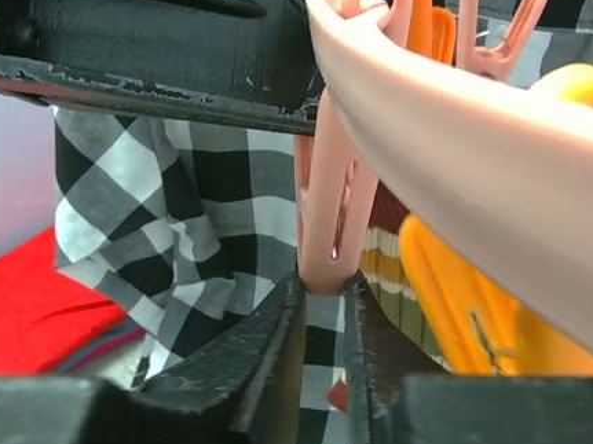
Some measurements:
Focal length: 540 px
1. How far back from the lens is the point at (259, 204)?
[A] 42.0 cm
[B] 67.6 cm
[A] 42.0 cm
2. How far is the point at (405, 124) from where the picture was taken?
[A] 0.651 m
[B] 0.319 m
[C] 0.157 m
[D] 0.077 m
[D] 0.077 m
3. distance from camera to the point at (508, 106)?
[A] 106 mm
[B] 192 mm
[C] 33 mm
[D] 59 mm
[D] 59 mm
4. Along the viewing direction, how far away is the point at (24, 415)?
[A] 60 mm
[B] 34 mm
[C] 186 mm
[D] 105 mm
[B] 34 mm
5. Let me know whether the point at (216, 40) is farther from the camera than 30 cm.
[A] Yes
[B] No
[B] No
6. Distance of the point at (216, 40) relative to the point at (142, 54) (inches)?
0.6 in
